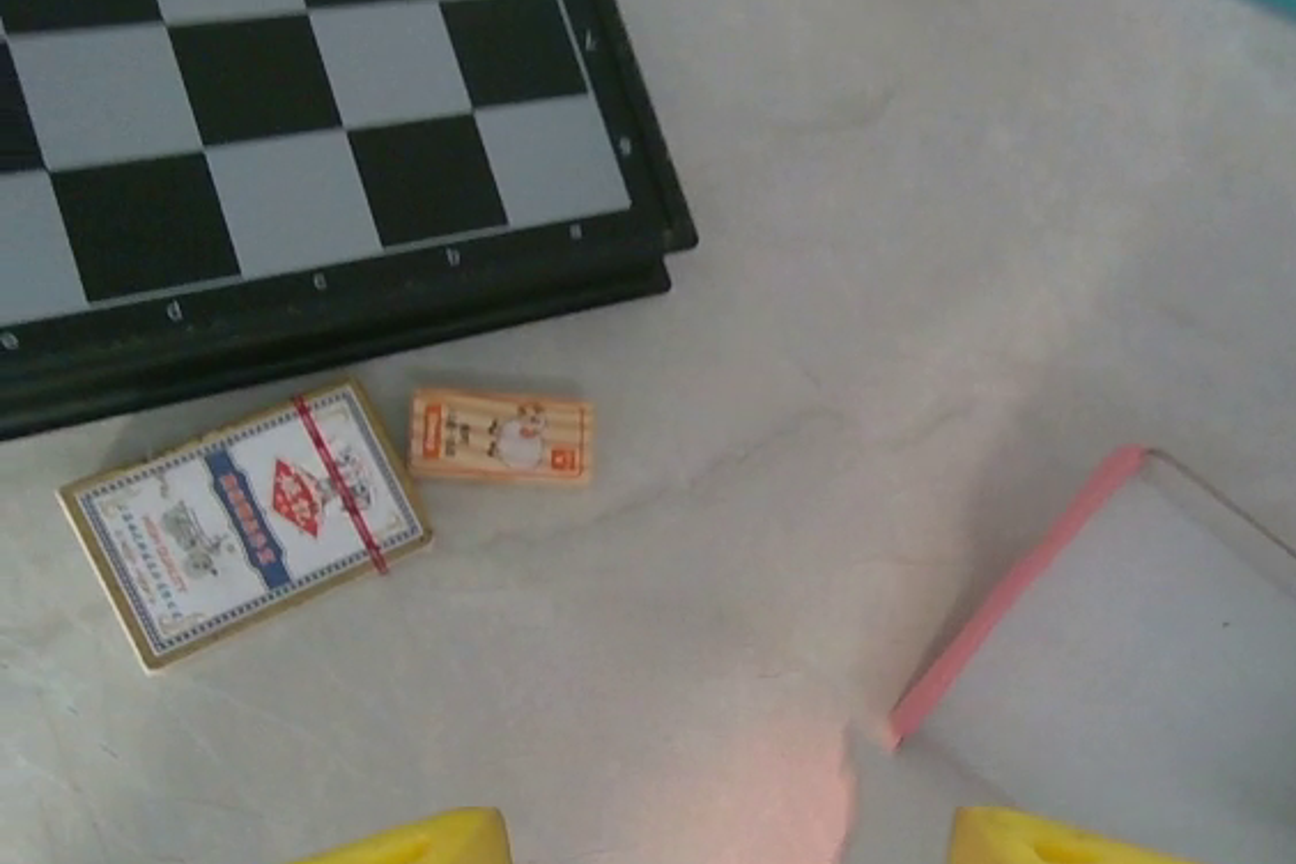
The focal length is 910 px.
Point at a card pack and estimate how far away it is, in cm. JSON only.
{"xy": [242, 518], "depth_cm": 26.7}
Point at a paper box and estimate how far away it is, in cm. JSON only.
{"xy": [1173, 651], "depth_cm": 38.2}
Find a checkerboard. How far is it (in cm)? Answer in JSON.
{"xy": [299, 145], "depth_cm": 26.8}
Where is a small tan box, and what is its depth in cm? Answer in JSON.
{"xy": [502, 435], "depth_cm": 29.8}
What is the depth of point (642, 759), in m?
0.309
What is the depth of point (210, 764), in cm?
27.1
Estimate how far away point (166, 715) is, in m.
0.270
